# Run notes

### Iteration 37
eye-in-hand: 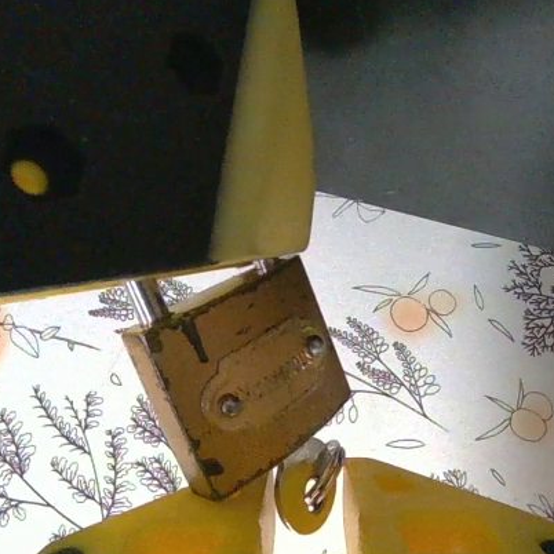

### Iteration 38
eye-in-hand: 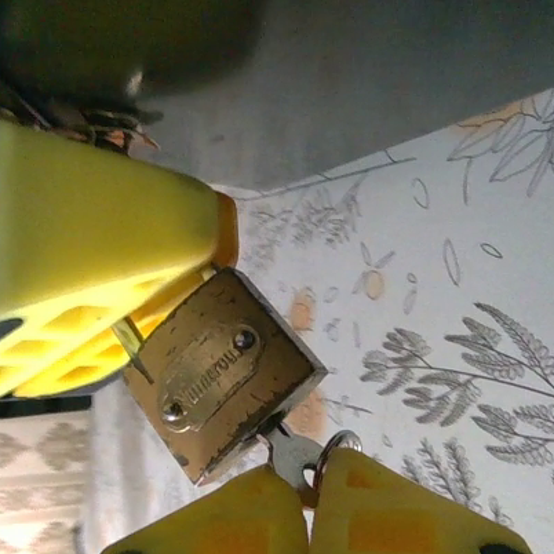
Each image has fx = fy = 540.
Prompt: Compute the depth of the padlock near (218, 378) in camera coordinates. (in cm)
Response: 9

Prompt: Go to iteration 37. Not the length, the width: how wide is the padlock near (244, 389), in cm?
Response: 3

